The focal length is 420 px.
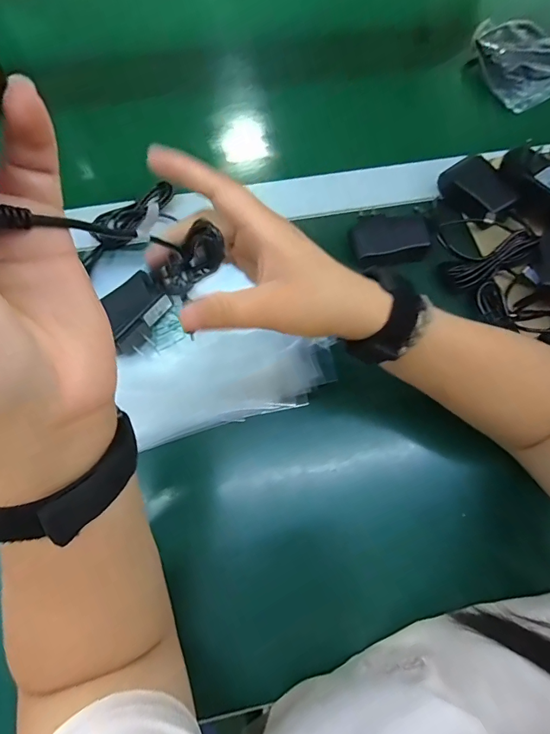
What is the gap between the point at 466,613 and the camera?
255mm

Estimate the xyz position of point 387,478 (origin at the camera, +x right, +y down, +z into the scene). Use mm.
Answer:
(126, 125, 469)

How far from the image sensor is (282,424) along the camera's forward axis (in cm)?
49.3

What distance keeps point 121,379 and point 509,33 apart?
0.628 meters

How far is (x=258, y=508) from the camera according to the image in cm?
47.6

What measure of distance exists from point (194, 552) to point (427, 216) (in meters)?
0.416

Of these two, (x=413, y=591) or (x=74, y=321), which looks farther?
(x=413, y=591)

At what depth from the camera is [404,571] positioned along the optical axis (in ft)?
1.448

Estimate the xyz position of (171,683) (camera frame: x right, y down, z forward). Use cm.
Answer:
(-6.3, 19.2, 25.2)

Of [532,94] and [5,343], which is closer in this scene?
[5,343]

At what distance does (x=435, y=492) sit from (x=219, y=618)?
25.6cm

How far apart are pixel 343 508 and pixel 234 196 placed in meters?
0.373

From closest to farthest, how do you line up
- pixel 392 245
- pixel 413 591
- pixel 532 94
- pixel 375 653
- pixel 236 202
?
pixel 236 202, pixel 375 653, pixel 392 245, pixel 413 591, pixel 532 94

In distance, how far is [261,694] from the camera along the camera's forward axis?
390 millimetres

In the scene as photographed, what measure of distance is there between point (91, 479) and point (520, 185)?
1.485 feet

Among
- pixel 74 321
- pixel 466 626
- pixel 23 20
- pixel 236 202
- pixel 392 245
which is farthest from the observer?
pixel 23 20

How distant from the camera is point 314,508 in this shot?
478 millimetres

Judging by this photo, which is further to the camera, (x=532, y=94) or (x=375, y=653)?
(x=532, y=94)

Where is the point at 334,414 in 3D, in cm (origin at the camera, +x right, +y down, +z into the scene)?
(7.0, 5.5, 48.7)

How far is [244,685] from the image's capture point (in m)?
0.390

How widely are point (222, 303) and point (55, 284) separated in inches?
3.64

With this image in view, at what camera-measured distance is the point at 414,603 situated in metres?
0.425

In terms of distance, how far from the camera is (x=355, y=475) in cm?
47.9
